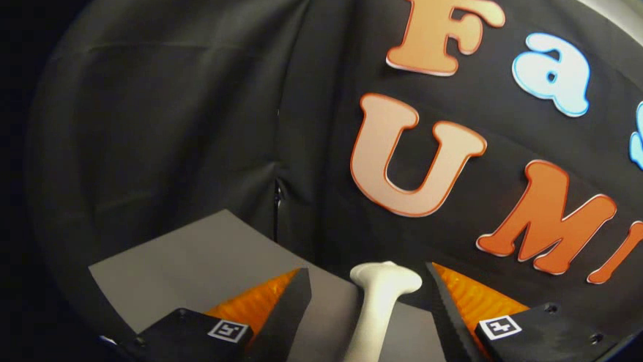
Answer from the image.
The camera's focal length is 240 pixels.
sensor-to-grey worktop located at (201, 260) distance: 308 millimeters
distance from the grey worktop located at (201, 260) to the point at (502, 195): 642 millimeters
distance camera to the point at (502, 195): 461 millimeters
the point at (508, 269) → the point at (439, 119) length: 521 millimeters
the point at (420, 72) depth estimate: 532 millimeters
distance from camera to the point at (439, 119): 532 millimeters
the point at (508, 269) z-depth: 472 millimeters
